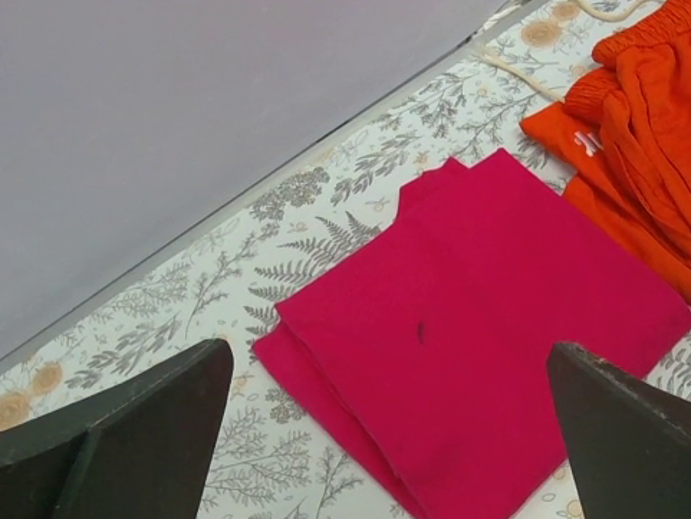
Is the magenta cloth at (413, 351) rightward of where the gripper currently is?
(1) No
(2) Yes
2
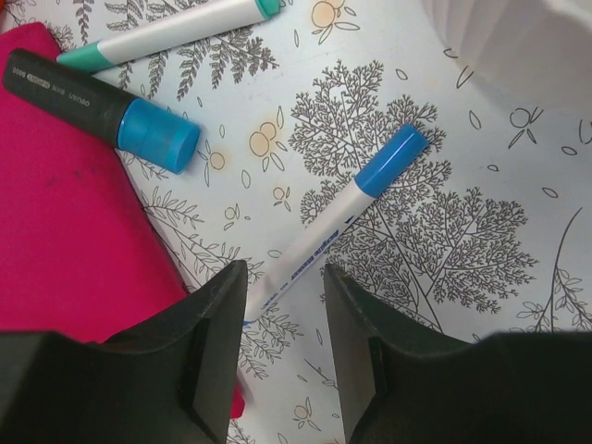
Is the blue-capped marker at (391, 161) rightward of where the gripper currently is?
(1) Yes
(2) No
1
